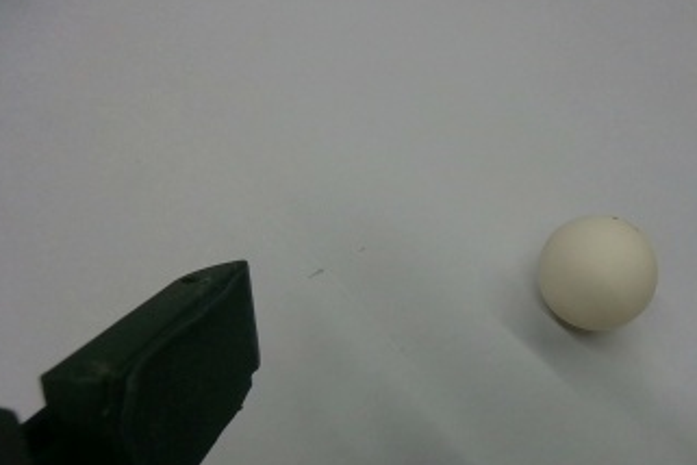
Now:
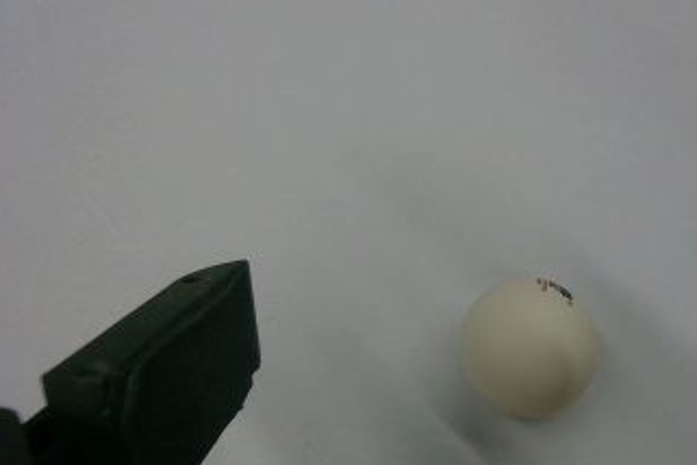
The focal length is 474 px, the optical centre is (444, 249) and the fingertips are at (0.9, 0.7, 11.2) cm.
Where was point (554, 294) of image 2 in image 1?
[623, 222]
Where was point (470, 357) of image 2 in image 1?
[548, 274]
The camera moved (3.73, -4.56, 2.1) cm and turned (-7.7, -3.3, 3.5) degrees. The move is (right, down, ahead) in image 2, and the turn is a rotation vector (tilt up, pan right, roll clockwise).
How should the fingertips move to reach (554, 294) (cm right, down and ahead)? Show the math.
Same point in image 1: (623, 222)
Lens distortion: small
Corrected for the turn = (623, 222) rotated by (7.7, 3.3, -3.5) degrees = (655, 143)
Shift in y = 143 - 294 = -151 px
Pixels from centre = 143 - 249 = -106 px
Depth = (focal length * move down - pixels from centre * move ahead) / shift = (474 * (-4.56) - (-106) * 2.1) / (-151) = (-2161.44 - (-222.6)) / (-151) = -1938.84 / (-151) = 12.8 cm
Right of the camera = (x - centre x) * depth / focal length = (554 - 444) * 12.8 / 474 = 3.0 cm
Down from the camera = (y - centre y) * depth / focal length = (294 - 249) * 12.8 / 474 = 1.2 cm
From the fingertips = (right, down, depth) - fingertips = (3.0, 1.2, 12.8) - (0.9, 0.7, 11.2) = (2.1, 0.5, 1.6) cm
Between the fingers? maybe
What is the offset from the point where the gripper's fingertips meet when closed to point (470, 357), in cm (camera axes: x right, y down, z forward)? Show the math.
Same point in image 1: (548, 274)
Lens distortion: small
Corrected for the turn = (548, 274) rotated by (7.7, 3.3, -3.5) degrees = (577, 203)
Shift in y = 203 - 357 = -154 px
Pixels from centre = 203 - 249 = -46 px
Depth = (focal length * move down - pixels from centre * move ahead) / shift = (474 * (-4.56) - (-46) * 2.1) / (-154) = (-2161.44 - (-96.6)) / (-154) = -2064.84 / (-154) = 13.4 cm
Right of the camera = (x - centre x) * depth / focal length = (470 - 444) * 13.4 / 474 = 0.7 cm
Down from the camera = (y - centre y) * depth / focal length = (357 - 249) * 13.4 / 474 = 3.1 cm
From the fingertips = (right, down, depth) - fingertips = (0.7, 3.1, 13.4) - (0.9, 0.7, 11.2) = (-0.2, 2.4, 2.2) cm
Between the fingers? no
